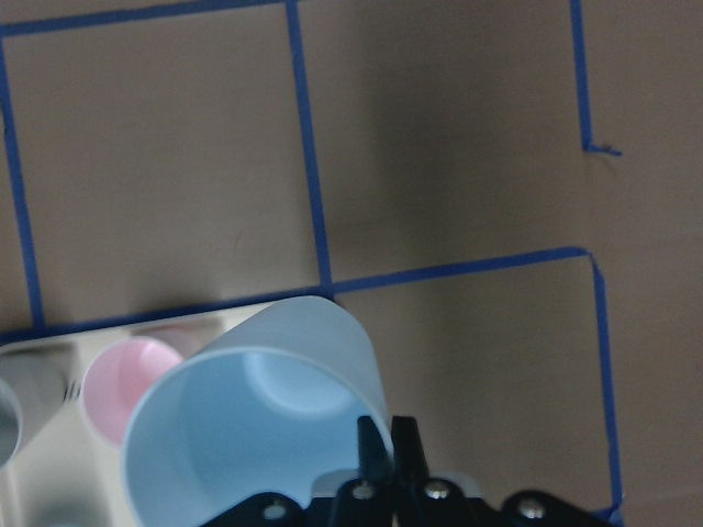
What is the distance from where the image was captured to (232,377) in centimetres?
19.7

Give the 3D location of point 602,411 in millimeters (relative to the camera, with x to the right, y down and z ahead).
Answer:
(228, 137, 469)

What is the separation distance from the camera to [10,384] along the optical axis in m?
0.369

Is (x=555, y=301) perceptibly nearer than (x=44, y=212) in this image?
No

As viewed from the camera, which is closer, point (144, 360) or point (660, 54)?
point (144, 360)

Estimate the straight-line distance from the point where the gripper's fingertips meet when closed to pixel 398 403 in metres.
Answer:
0.297

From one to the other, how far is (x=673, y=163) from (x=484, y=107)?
188 millimetres

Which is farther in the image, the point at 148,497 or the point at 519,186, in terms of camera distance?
the point at 519,186

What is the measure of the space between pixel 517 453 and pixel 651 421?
0.439ft

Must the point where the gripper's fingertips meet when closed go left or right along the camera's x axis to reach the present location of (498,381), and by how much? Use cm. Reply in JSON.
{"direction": "right", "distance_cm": 11.6}

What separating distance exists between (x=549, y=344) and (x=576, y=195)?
137mm

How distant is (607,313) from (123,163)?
446 millimetres

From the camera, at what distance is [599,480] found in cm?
47.0

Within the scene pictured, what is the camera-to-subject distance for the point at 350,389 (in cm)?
14.1

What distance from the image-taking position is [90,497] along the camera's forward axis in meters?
0.421

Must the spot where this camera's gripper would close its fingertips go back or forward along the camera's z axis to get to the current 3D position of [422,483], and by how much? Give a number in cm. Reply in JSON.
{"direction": "back", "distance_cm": 4.3}

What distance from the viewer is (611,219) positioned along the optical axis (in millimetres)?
467

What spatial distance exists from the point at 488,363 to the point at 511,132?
209mm

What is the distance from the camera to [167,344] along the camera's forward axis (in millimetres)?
404

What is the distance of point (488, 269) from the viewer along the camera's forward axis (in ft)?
1.488

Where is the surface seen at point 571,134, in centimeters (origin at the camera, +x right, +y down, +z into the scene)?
(19.6, -11.7, 46.1)

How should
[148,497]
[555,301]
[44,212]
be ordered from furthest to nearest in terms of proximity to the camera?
[555,301] > [44,212] > [148,497]

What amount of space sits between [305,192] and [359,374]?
11.88 inches

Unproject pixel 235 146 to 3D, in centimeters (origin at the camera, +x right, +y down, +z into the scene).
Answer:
(-10.2, -9.9, 43.0)

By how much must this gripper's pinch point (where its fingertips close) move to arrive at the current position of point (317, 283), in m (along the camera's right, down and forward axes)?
(-0.045, -0.040, 0.279)

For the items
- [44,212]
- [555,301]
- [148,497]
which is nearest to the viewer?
[148,497]

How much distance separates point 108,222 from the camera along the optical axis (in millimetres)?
420
